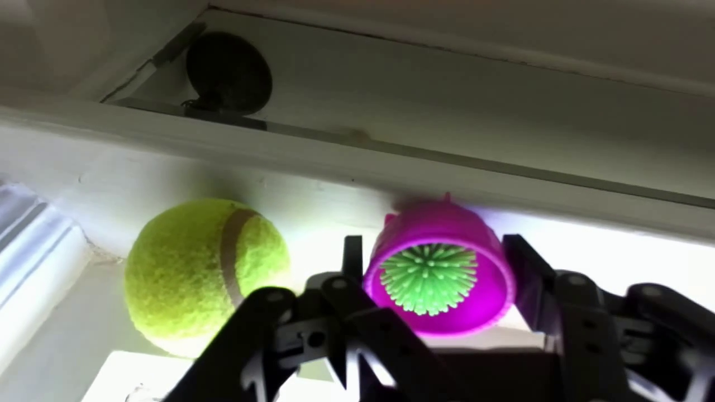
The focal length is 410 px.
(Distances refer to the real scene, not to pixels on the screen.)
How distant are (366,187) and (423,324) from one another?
0.06 m

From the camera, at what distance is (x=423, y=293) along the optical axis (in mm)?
165

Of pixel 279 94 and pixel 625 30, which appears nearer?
pixel 625 30

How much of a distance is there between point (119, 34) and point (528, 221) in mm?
294

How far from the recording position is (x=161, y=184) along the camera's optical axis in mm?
181

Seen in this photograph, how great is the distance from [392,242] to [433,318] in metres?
0.04

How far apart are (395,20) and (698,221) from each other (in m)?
0.31

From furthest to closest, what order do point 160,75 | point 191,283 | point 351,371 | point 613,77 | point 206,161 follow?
point 613,77
point 160,75
point 206,161
point 191,283
point 351,371

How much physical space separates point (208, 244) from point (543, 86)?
399mm

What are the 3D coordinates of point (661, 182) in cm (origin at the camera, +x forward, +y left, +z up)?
(49.0, -36.1, 2.5)

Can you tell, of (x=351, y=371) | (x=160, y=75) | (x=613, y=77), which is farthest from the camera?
(x=613, y=77)

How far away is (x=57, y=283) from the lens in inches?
7.75

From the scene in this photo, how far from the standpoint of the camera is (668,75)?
1.339 ft

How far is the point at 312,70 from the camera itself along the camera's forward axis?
0.45 metres

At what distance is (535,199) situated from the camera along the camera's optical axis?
0.18 meters

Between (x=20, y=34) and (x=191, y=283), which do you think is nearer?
(x=191, y=283)

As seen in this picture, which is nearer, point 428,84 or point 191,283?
point 191,283

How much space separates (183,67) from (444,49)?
0.27 meters

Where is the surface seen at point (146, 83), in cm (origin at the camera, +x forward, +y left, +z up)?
(30.1, 15.6, 8.8)

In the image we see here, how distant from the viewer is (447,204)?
168 millimetres

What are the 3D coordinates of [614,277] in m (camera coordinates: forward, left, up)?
(0.189, -0.118, -0.034)

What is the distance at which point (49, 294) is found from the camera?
0.19 meters

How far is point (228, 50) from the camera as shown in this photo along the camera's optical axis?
1.411ft
